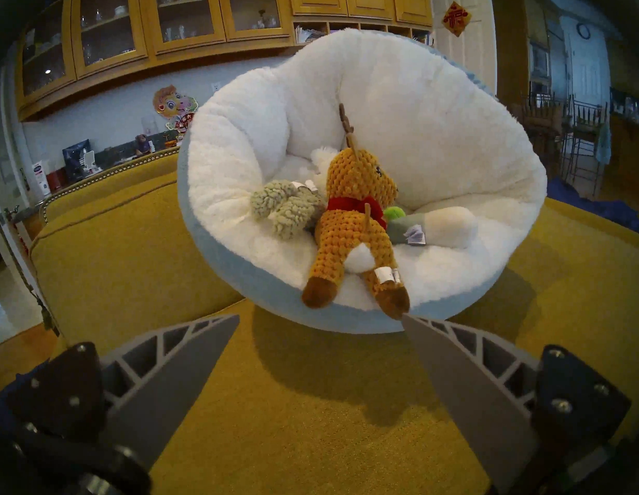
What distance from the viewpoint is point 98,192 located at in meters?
0.545

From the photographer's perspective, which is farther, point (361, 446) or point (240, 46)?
point (240, 46)

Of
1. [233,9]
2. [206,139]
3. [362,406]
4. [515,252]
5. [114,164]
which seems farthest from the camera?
[114,164]

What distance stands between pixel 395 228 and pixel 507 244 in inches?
5.88

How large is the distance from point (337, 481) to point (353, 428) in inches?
2.09

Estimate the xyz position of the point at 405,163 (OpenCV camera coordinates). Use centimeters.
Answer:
(13.3, -12.8, 37.9)

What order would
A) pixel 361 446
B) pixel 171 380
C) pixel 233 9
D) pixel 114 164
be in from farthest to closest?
pixel 114 164 → pixel 233 9 → pixel 361 446 → pixel 171 380

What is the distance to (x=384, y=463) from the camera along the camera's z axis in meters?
0.204

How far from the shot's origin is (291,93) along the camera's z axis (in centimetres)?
37.8

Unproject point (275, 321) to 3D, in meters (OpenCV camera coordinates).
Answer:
(-0.065, 0.112, 0.376)

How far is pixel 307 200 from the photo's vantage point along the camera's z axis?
0.250 meters

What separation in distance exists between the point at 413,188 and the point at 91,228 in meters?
0.591

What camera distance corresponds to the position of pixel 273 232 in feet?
0.737

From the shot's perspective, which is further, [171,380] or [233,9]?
[233,9]

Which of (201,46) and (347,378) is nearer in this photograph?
(347,378)

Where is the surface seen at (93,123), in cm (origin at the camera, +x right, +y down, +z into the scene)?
(-142.3, -78.2, 129.4)

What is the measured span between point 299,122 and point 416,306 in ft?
1.126

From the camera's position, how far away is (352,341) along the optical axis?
0.330 m

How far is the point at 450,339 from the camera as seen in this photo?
0.077 metres

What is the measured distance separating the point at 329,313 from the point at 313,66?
1.159 feet

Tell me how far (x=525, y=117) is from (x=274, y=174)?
3283 millimetres

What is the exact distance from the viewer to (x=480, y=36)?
174.8 cm

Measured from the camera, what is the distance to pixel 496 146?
315 millimetres
